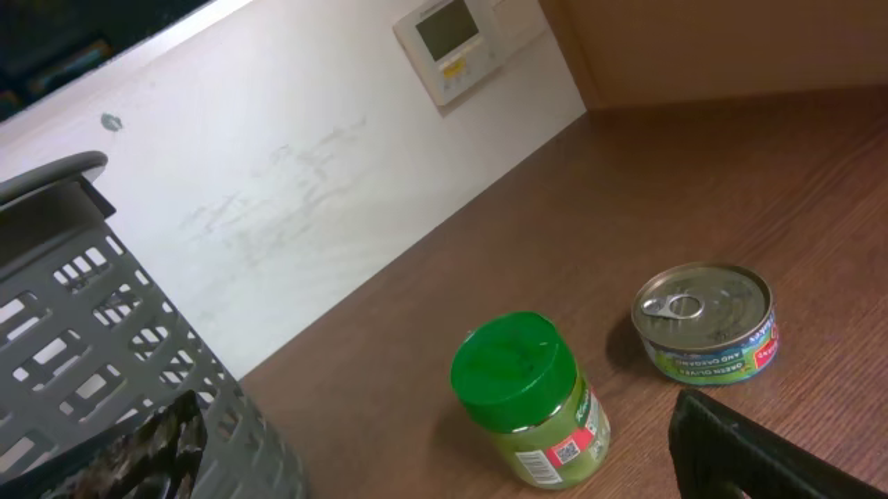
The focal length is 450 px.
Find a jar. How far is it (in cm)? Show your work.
Location: (525, 394)
Opposite edges: (485, 430), (582, 373)
Apparent size = sqrt((582 - 485)**2 + (430 - 373)**2) = 113 px
True size ~ 6.0 cm
Distance = focal length * true size / apparent size = 450 * 6.0 / 113 = 23.9 cm
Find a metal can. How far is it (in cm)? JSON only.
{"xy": [704, 305], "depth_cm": 27.1}
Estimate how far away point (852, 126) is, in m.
0.379
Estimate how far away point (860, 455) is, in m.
0.202
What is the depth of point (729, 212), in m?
0.373
